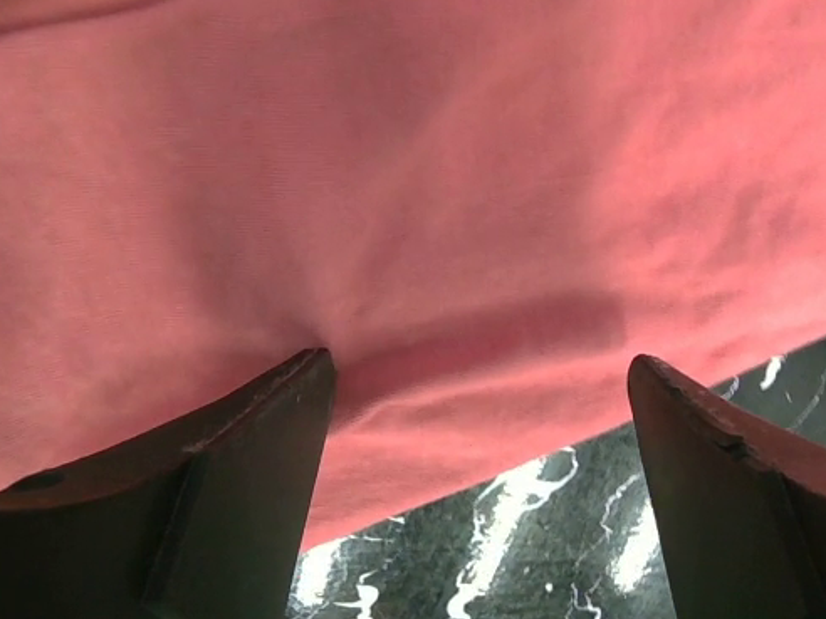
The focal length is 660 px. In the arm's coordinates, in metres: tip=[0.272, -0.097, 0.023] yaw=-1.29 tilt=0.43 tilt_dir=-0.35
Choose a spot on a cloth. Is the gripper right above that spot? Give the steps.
Cloth: pixel (487, 138)
Where the gripper would land: (470, 349)
Offset right in the image ~ 0.004 m
Offset up in the image ~ 0.052 m
Image right, in the arm's axes = (cos(yaw), sin(yaw)) = (cos(-1.29), sin(-1.29)) = (0.277, -0.961)
Image up, in the arm's axes = (-sin(yaw), cos(yaw)) = (0.961, 0.277)
Move = offset right * image right + offset up * image up = 0.004 * (0.277, -0.961) + 0.052 * (0.961, 0.277) = (0.051, 0.011) m
Goal = tip + move = (0.272, -0.097) + (0.051, 0.011) = (0.323, -0.086) m
Length of the move = sqrt(0.051**2 + 0.011**2) = 0.052 m
Lined up (within 0.02 m)? 0.052 >= 0.02, so no
